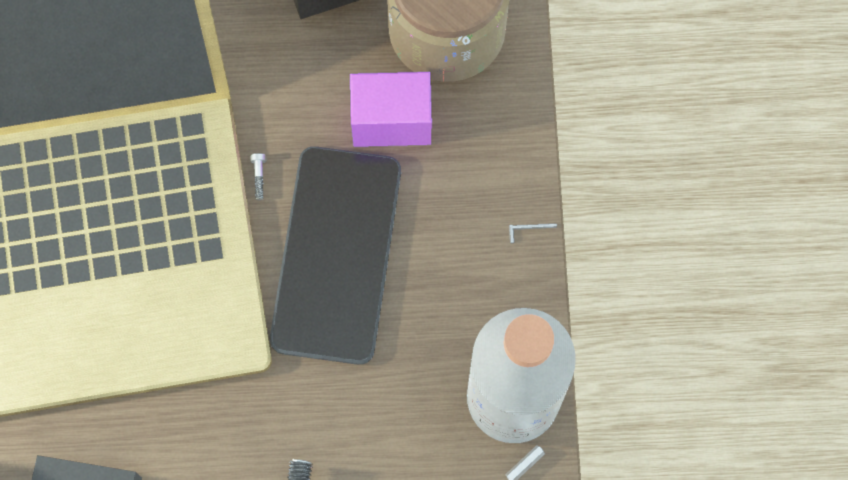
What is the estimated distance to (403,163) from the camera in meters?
1.347

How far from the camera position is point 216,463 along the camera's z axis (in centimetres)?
128.8

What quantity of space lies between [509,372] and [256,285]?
0.246m

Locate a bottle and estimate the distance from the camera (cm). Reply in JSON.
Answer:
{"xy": [519, 374], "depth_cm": 113.8}

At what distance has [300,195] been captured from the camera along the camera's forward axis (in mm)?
1332

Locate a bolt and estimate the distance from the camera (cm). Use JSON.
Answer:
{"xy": [258, 163], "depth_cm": 133.7}

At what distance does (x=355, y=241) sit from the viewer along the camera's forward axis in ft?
4.339

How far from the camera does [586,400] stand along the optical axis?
7.316 ft

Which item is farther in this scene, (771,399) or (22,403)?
(771,399)

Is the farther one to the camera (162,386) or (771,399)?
(771,399)

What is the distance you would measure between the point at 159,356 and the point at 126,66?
20.5 centimetres

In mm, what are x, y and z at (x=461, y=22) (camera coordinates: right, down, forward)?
(26, -150, 1272)

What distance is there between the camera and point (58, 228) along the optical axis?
132.1cm

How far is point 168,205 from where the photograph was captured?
4.345 ft

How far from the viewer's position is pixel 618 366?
7.353 feet

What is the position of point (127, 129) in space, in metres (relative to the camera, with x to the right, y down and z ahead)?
(-0.215, -0.080, 1.340)

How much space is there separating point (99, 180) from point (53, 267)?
7.1 cm

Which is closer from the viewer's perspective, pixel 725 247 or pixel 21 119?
pixel 21 119

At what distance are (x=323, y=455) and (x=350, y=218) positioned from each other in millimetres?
171
